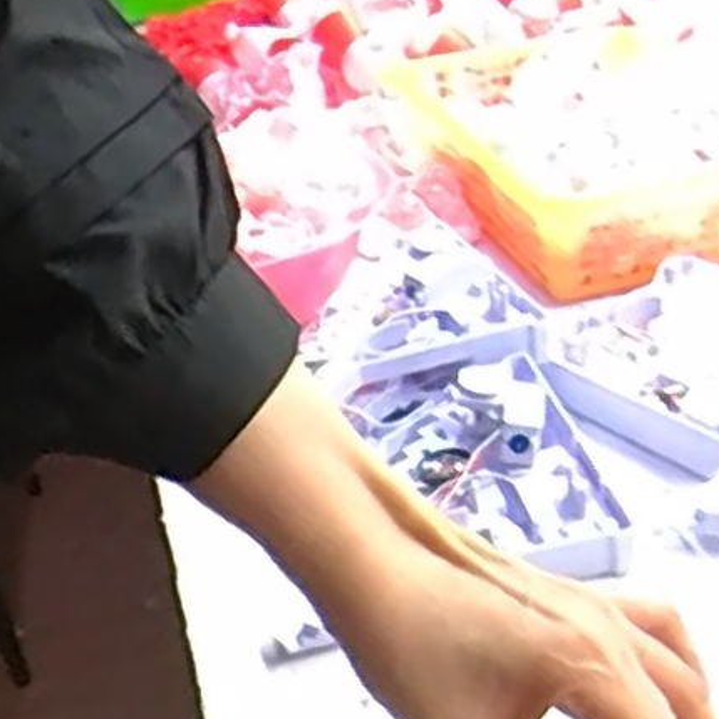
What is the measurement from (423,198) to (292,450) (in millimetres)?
502

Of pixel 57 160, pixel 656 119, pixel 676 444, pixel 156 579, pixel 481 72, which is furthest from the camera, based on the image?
pixel 156 579

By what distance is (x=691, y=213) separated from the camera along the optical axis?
2.336 feet

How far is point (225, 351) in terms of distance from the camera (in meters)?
0.36

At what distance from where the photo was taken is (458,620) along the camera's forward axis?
34.6 cm

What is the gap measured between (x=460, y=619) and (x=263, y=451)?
0.08 m

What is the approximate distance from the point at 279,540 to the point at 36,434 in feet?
0.27

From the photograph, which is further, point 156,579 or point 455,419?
point 156,579

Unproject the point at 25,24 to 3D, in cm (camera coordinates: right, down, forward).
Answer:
(-9.3, -9.4, 33.4)

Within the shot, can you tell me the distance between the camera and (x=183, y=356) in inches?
14.01

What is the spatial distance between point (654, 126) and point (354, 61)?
0.985 ft

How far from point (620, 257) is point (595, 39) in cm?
36.1

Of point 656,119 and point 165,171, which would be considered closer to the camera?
point 165,171

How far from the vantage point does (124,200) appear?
0.35m

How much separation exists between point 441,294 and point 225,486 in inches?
12.13

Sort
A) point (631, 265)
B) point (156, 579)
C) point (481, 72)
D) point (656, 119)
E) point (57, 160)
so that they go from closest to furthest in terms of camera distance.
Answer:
point (57, 160), point (631, 265), point (656, 119), point (481, 72), point (156, 579)

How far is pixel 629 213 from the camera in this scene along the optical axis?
68.9 cm

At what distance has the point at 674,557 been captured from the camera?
1.696ft

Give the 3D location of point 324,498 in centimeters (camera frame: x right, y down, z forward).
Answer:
(-1.1, 4.4, 36.3)

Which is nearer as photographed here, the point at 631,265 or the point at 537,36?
the point at 631,265

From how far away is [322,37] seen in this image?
1.04 m

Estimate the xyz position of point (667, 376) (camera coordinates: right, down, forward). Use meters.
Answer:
(0.165, 0.009, 0.612)

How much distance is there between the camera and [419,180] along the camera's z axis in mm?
844
